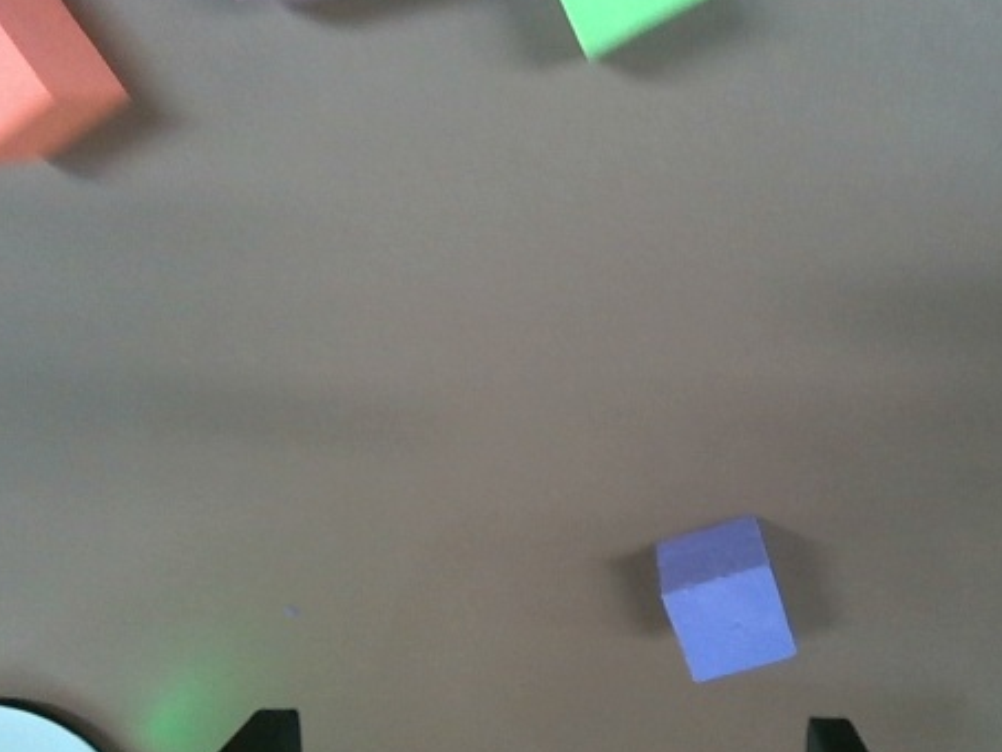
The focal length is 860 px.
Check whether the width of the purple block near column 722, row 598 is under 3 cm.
no
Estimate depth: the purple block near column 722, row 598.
0.450 m
